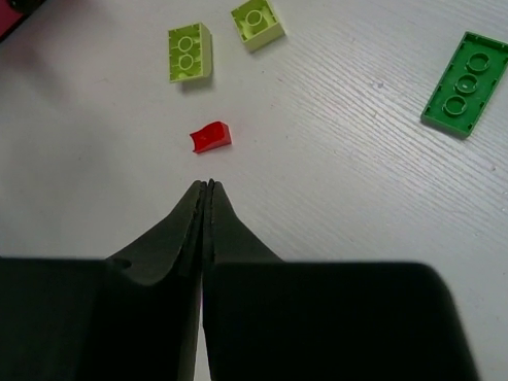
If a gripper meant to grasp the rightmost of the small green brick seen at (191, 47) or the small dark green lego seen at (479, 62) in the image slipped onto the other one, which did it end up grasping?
the small green brick
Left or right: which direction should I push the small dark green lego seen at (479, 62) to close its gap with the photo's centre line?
left
